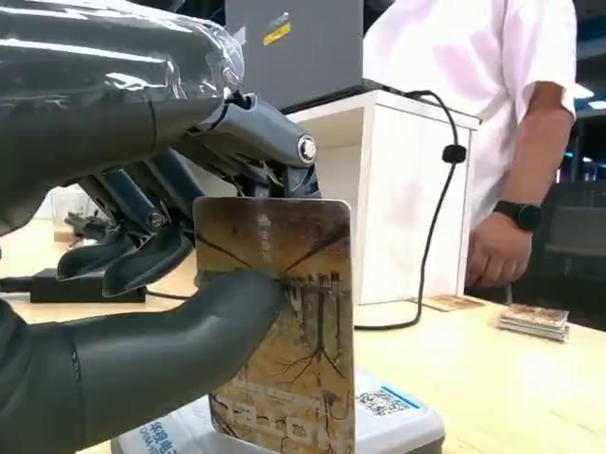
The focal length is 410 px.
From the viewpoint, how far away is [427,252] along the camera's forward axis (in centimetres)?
50.4

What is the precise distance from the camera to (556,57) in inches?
24.09

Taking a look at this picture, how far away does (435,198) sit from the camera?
0.512m

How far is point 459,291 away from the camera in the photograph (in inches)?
21.57

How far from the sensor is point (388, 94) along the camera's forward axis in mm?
467

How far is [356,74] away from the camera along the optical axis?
50.4 centimetres

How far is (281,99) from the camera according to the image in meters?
0.660
